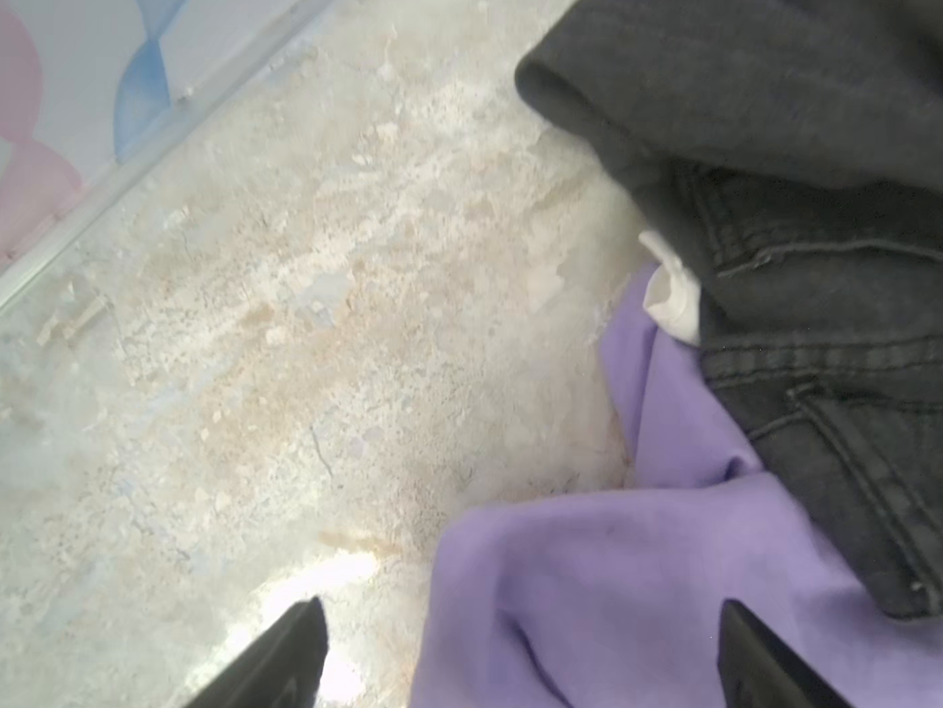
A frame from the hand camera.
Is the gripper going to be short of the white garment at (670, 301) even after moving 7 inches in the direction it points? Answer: no
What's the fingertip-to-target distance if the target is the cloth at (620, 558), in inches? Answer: approximately 1.5 inches
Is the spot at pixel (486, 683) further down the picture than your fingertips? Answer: yes
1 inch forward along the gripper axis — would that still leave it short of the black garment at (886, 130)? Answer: yes
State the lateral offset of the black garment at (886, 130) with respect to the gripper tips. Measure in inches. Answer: right 3.6 inches
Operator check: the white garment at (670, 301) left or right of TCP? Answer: right
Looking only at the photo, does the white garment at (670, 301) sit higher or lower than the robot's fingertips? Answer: higher
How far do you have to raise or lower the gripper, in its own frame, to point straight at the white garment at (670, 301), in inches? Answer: up 1.5 inches
